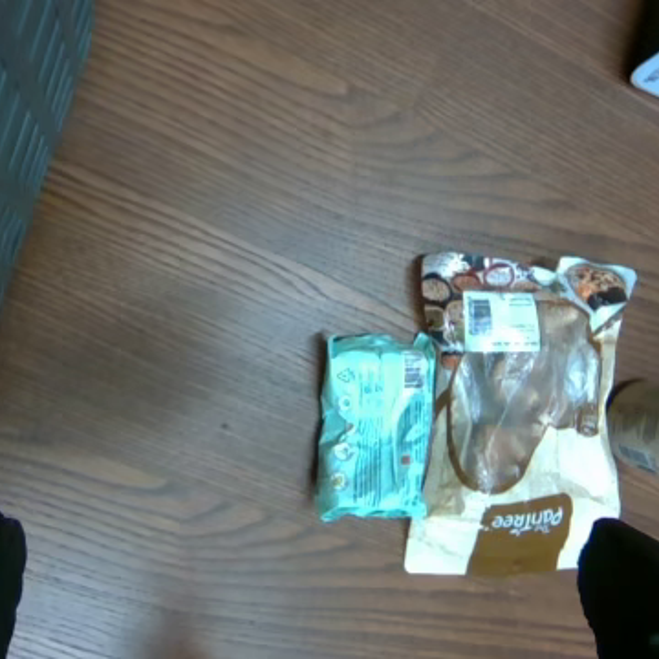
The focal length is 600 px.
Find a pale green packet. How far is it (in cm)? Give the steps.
Pixel: (379, 372)
Edge pixels: (370, 516), (381, 335)
Apparent size = sqrt((381 - 370)^2 + (516 - 335)^2) = 181 px
Actual size: about 11.5 cm
Depth = focal length * actual size / apparent size = 600 * 11.5 / 181 = 38.1 cm
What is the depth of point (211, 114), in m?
0.375
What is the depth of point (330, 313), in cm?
39.8
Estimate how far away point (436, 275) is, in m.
0.391
